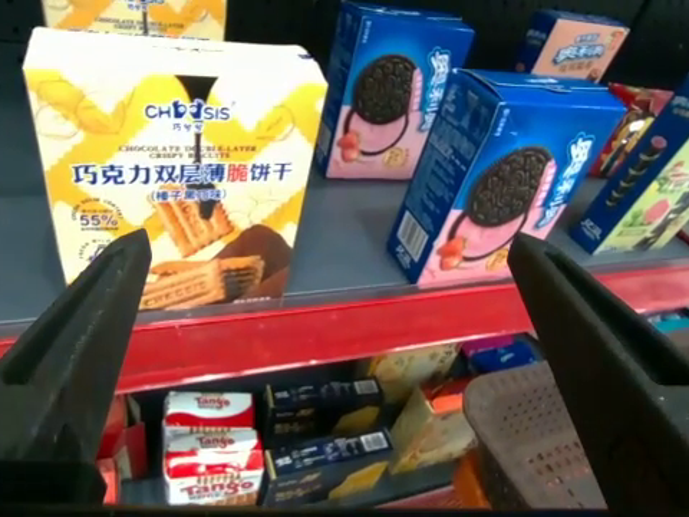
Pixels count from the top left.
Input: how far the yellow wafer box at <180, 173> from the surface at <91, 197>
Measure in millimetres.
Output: 40 millimetres
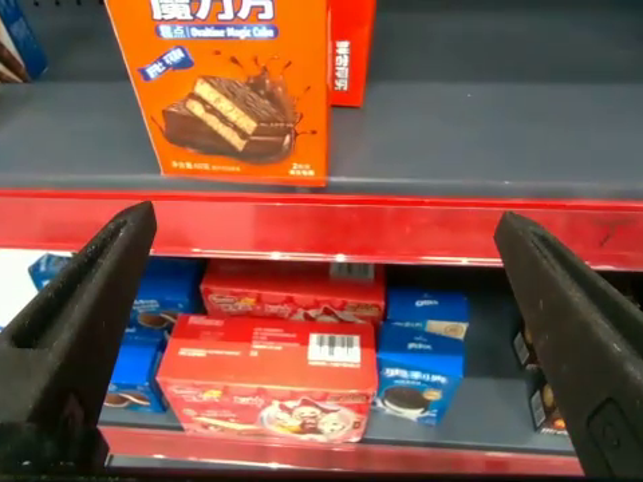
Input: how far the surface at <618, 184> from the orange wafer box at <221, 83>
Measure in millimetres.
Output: 232 millimetres
